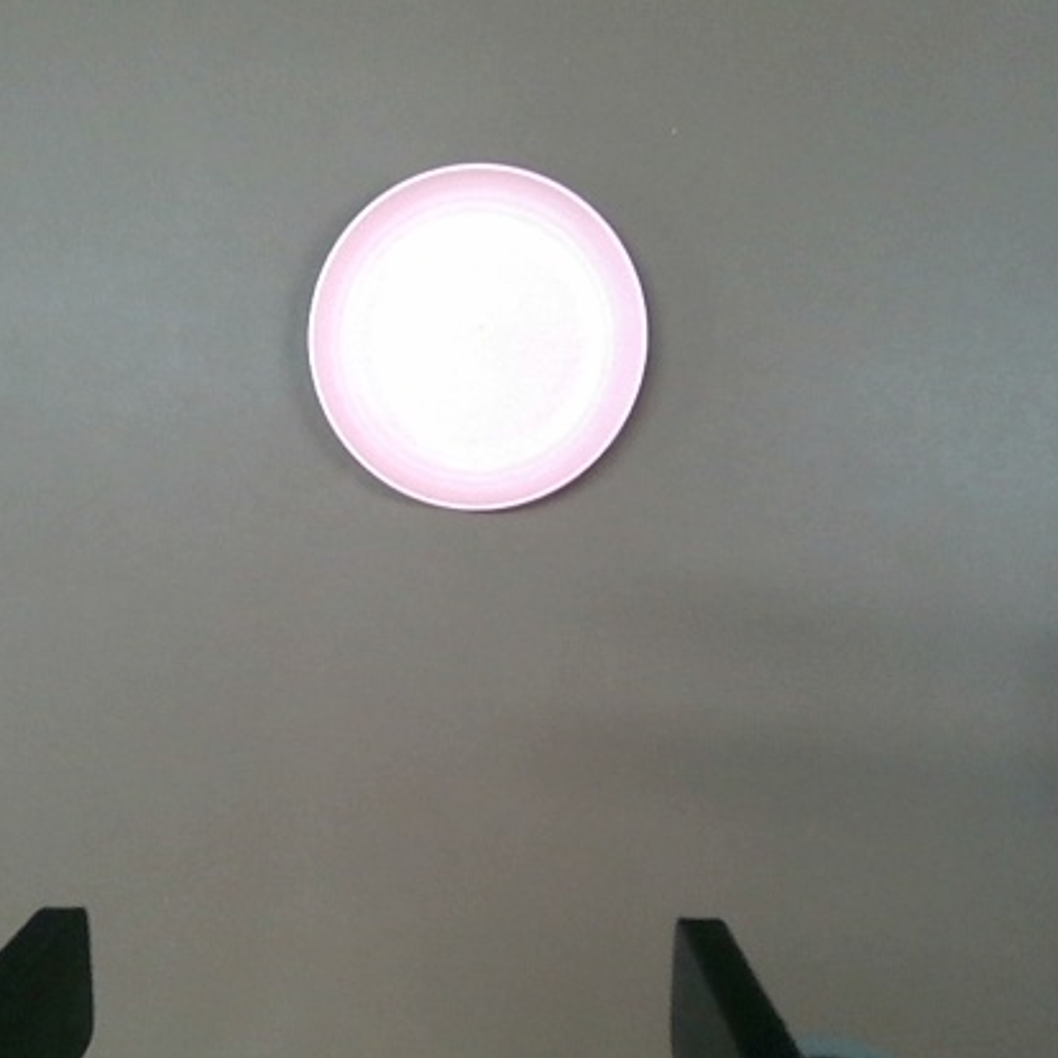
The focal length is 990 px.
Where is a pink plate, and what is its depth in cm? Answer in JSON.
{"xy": [479, 338], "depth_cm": 59.4}
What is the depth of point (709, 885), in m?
0.651
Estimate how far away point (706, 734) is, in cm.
63.6
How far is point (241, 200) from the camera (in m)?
0.595
